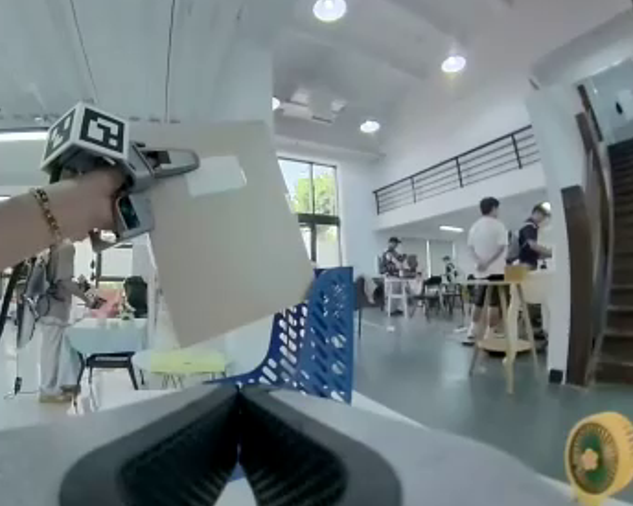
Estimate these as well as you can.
Which one is more in the foreground, the surface at [407, 8] or the folder near [214, 234]? folder near [214, 234]
Who's farther from the camera here, the surface at [398, 80] or the surface at [120, 197]? surface at [398, 80]
The surface at [96, 17] and the surface at [402, 376]: which one is nearer to the camera? surface at [96, 17]
what is distance of the surface at [387, 363] to the camera
Use meters. Digits only. 2.71
For this image, determine the depth of the surface at [190, 170]. Use meters. Digits only. 0.35
